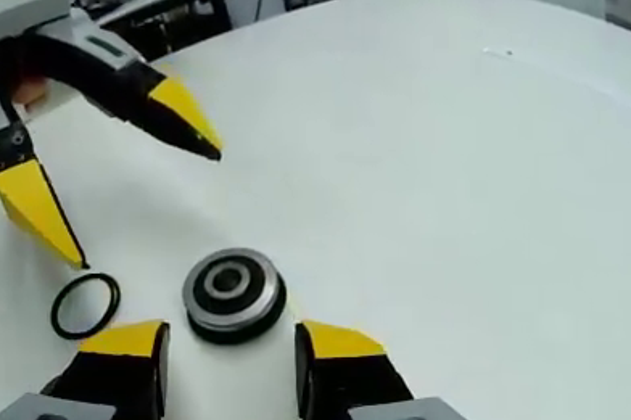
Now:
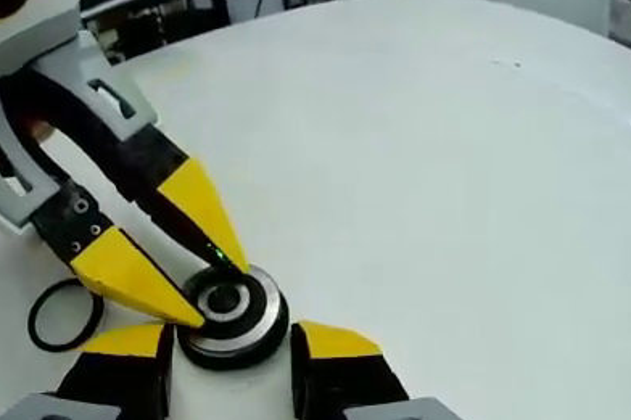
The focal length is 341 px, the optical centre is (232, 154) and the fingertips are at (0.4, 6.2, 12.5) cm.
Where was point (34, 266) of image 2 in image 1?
[56, 261]
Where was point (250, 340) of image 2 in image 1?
[251, 314]
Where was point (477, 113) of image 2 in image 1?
[469, 103]
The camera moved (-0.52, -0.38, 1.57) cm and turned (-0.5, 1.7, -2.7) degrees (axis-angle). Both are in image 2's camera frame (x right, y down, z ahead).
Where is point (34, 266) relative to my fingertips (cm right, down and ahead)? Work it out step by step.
Same point in image 1: (56, 261)
Lens distortion: too large to triangulate
Depth ≈ 17.2 cm
Right of the camera ≈ -11.9 cm
Down from the camera ≈ 6.7 cm
Offset = (right, down, depth) − fingertips = (-11.9, 6.7, 17.2) − (0.4, 6.2, 12.5) = (-12.3, 0.5, 4.7) cm
Is that point where the fingertips would close? no
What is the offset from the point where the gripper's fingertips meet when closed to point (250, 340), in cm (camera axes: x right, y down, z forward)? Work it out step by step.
Same point in image 1: (251, 314)
Lens distortion: too large to triangulate
Depth ≈ 10.4 cm
Right of the camera ≈ 0.6 cm
Down from the camera ≈ 6.4 cm
Offset = (right, down, depth) − fingertips = (0.6, 6.4, 10.4) − (0.4, 6.2, 12.5) = (0.2, 0.2, -2.1) cm
Is that point where the fingertips would close? yes
